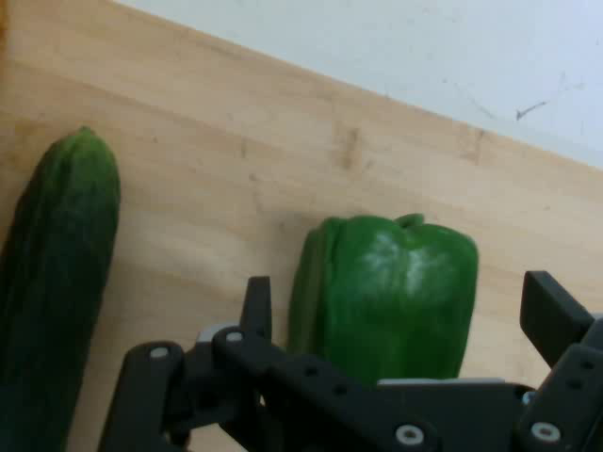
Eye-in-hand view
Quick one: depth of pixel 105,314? 9.3 inches, roughly.
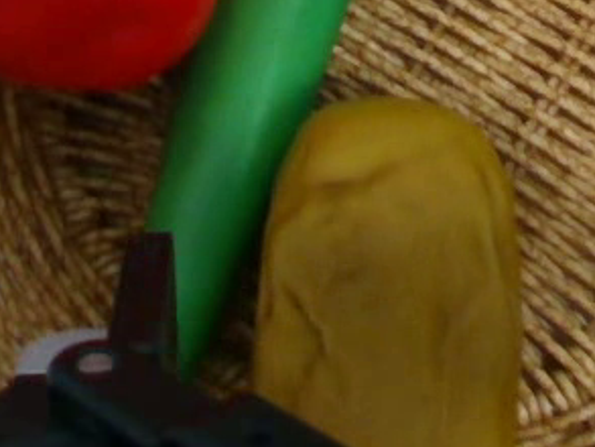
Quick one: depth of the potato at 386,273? 8.3 inches, roughly.
